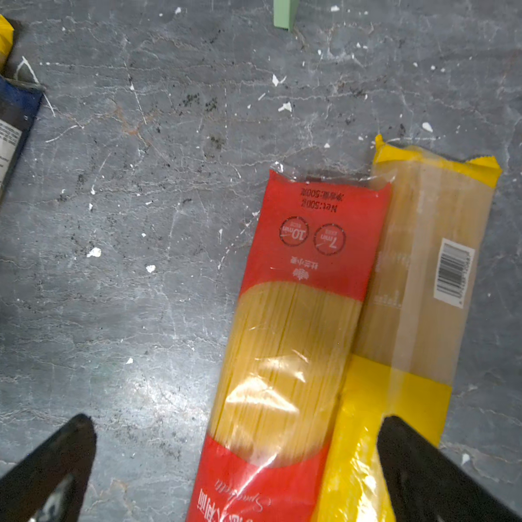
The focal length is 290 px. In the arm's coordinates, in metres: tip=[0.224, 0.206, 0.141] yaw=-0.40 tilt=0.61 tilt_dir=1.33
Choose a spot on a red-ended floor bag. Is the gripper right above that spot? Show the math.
Red-ended floor bag: at (296, 339)
Going straight down, the gripper lands at: (259, 365)
Error right in the picture ~ 0.024 m
Error up in the picture ~ 0.016 m
Picture right, in the arm's axes = (cos(yaw), sin(yaw)) = (cos(-0.40), sin(-0.40)) = (0.921, -0.389)
Picture up, in the arm's axes = (-sin(yaw), cos(yaw)) = (0.389, 0.921)
Move = error right * picture right + error up * picture up = 0.024 * (0.921, -0.389) + 0.016 * (0.389, 0.921) = (0.028, 0.005) m
Target = tip + move = (0.224, 0.206) + (0.028, 0.005) = (0.252, 0.211) m
Distance to move = sqrt(0.028**2 + 0.005**2) = 0.028 m
Lined up (within 0.02 m)? 0.028 >= 0.02, so no
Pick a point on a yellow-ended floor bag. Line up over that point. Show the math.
Yellow-ended floor bag: at (422, 289)
Going straight down, the gripper lands at: (259, 365)
Error right in the picture ~ 0.103 m
Error up in the picture ~ 0.047 m
Picture right, in the arm's axes = (cos(yaw), sin(yaw)) = (cos(-0.40), sin(-0.40)) = (0.921, -0.389)
Picture up, in the arm's axes = (-sin(yaw), cos(yaw)) = (0.389, 0.921)
Move = error right * picture right + error up * picture up = 0.103 * (0.921, -0.389) + 0.047 * (0.389, 0.921) = (0.113, 0.003) m
Target = tip + move = (0.224, 0.206) + (0.113, 0.003) = (0.337, 0.209) m
Distance to move = sqrt(0.113**2 + 0.003**2) = 0.113 m
Lined up before the move (within 0.02 m)? 0.113 >= 0.02, so no
